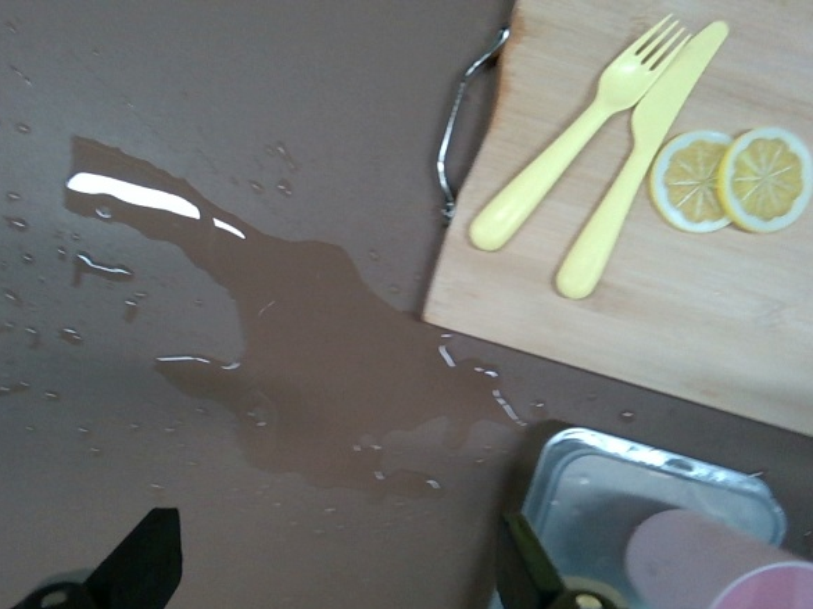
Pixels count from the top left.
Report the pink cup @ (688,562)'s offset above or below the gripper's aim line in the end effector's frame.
Down: 0.055 m
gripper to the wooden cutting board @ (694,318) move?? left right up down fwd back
Right: 0.202 m; up: 0.061 m; forward: 0.161 m
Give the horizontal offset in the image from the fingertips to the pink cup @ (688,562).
Right: 0.164 m
